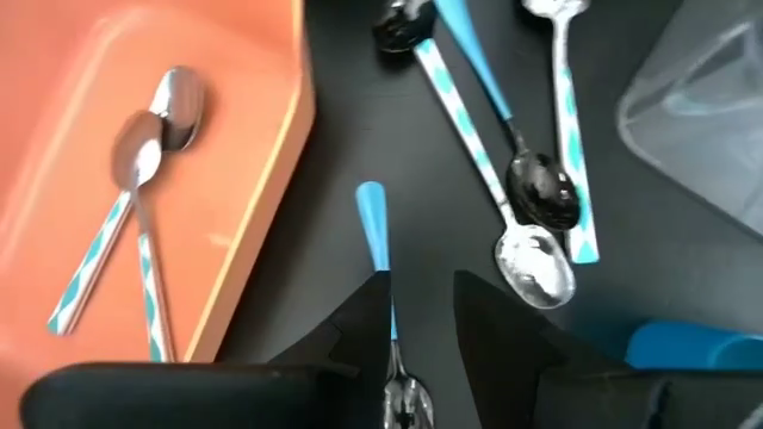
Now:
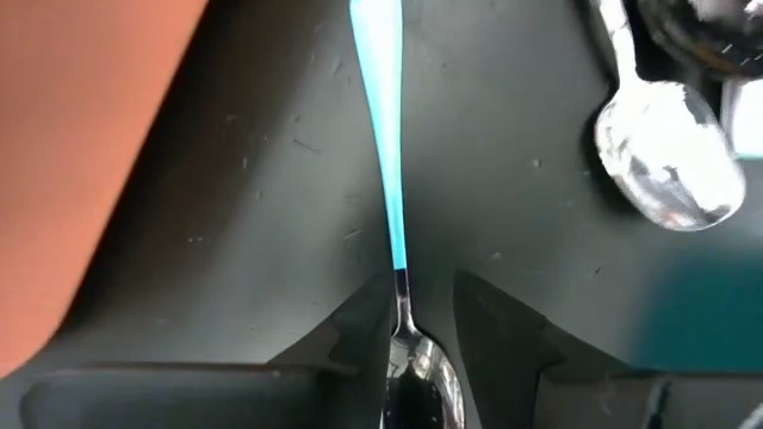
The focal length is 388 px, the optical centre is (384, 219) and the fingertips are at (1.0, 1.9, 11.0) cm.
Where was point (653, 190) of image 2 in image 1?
[524, 286]
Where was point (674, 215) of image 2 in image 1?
[535, 299]
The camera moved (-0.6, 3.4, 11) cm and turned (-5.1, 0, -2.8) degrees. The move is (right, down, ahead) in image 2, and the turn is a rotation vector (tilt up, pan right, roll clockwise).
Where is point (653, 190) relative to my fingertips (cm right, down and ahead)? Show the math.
In image 1: (524, 286)
Lens distortion: small
Without the rotation = (524, 286) rotated by (5.1, 0, 2.8) degrees = (520, 258)
Parallax in x = 520 - 653 = -133 px
Pixels from centre = 520 - 384 = 136 px
Depth = (focal length · move right - pixels from centre · move ahead) / parallax = (388 · (-0.6) - 136 · 11) / (-133) = (-232.8 - 1496) / (-133) = -1728.8 / (-133) = 13.0 cm
Right of the camera = (x - centre x) · depth / focal length = (653 - 384) · 13.0 / 388 = 9.0 cm
Down from the camera = (y - centre y) · depth / focal length = (190 - 219) · 13.0 / 388 = -1.0 cm
Offset = (right, down, depth) - fingertips = (9.0, -1.0, 13.0) - (1.0, 1.9, 11.0) = (8.0, -2.9, 2.0) cm
If I closed now, would that point be between the fingertips? no
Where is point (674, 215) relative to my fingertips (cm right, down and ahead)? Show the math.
In image 1: (535, 299)
Lens distortion: small
Without the rotation = (535, 299) rotated by (5.1, 0, 2.8) degrees = (530, 271)
Parallax in x = 530 - 674 = -144 px
Pixels from centre = 530 - 384 = 146 px
Depth = (focal length · move right - pixels from centre · move ahead) / parallax = (388 · (-0.6) - 146 · 11) / (-144) = (-232.8 - 1606) / (-144) = -1838.8 / (-144) = 12.8 cm
Right of the camera = (x - centre x) · depth / focal length = (674 - 384) · 12.8 / 388 = 9.6 cm
Down from the camera = (y - centre y) · depth / focal length = (215 - 219) · 12.8 / 388 = -0.1 cm
Offset = (right, down, depth) - fingertips = (9.6, -0.1, 12.8) - (1.0, 1.9, 11.0) = (8.6, -2.0, 1.8) cm
If I closed now, would that point be between the fingertips? no
